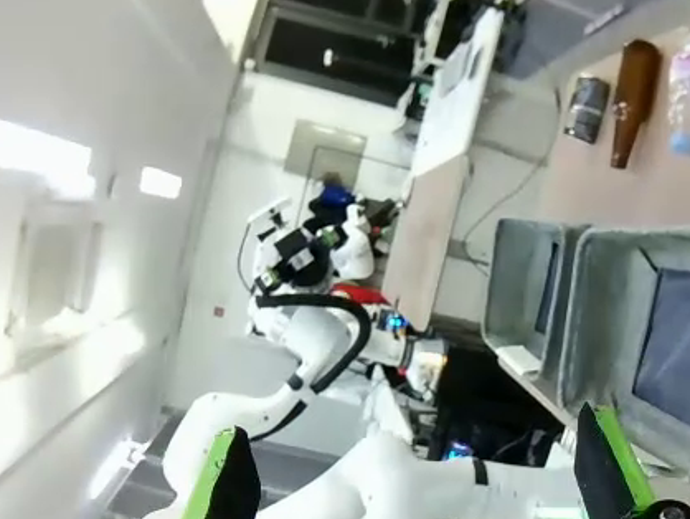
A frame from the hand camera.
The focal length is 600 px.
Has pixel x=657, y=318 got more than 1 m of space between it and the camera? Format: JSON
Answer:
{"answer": false}
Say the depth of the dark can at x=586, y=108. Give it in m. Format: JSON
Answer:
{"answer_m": 0.93}
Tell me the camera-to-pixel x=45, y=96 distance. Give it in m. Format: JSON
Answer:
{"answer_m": 2.40}
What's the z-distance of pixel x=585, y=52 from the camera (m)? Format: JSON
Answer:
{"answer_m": 3.02}
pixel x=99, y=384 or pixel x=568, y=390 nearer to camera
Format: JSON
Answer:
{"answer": "pixel x=568, y=390"}
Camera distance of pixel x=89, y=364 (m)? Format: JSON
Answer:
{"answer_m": 3.37}
